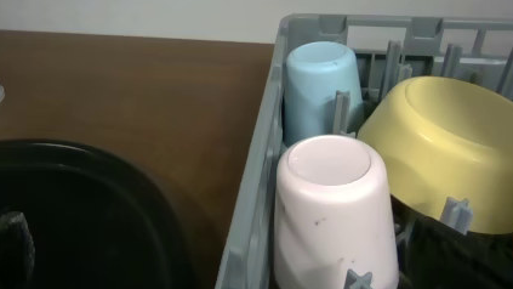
In this image, the grey rack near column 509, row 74 sits on the gripper's right.
From the fingertips, the distance to the light blue cup comes to 24.3 centimetres.
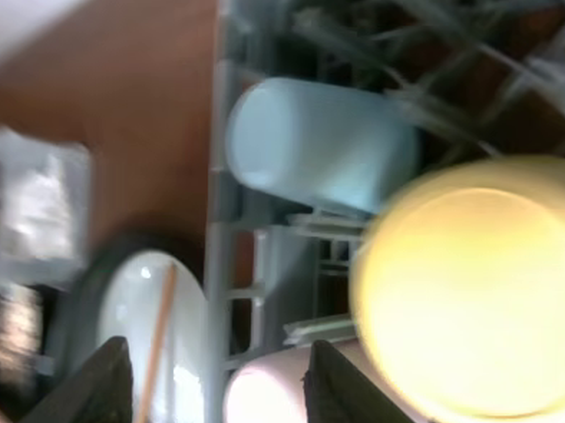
In this image, the chopstick sits on the gripper's left.
From the fingertips, the distance to the white plate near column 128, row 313 comes to 41.9 centimetres.
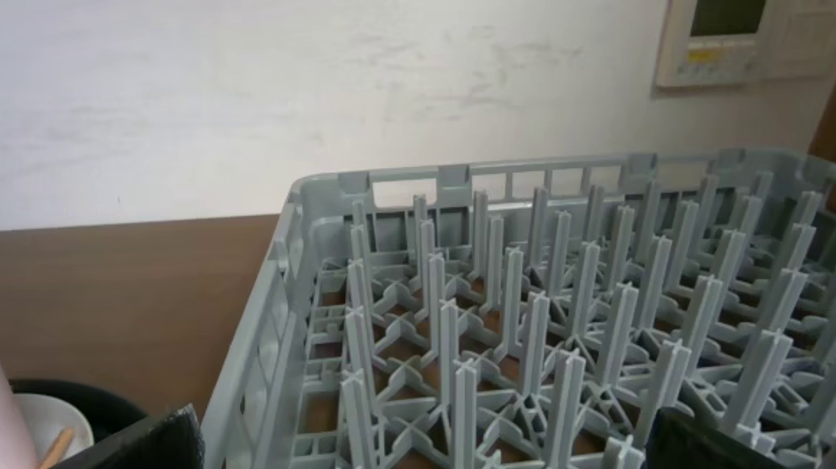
In this image, the white plate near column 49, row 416 sits on the gripper's left.
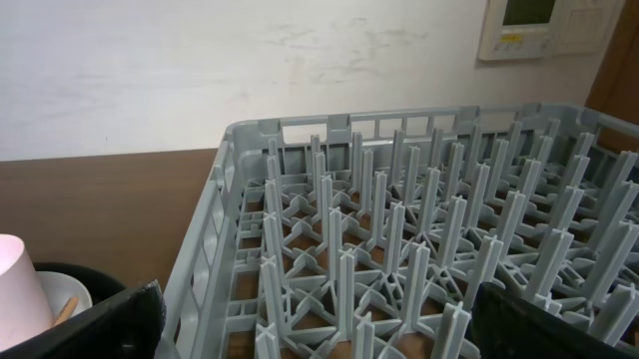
In this image, the white plate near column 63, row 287 sits on the gripper's left.
